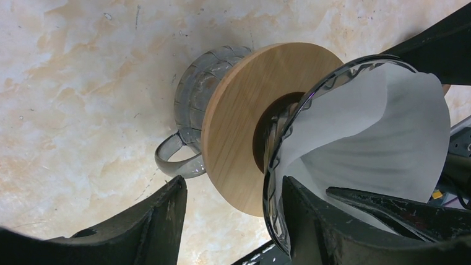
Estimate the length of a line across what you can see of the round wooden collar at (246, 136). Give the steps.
Real size ≈ 10.2 cm
Endpoints: (218, 190), (296, 42)
Size in the image = √((296 - 218)² + (190 - 42)²) = 167 px
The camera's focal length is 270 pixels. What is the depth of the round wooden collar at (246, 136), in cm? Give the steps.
Distance from the camera = focal length · real size / size in the image = 270 · 10.2 / 167 = 16.5 cm
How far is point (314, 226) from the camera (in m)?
0.090
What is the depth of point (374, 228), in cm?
7.9
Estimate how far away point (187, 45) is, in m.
0.238
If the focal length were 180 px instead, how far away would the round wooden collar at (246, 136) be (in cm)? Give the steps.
Distance from the camera = focal length · real size / size in the image = 180 · 10.2 / 167 = 11.0 cm
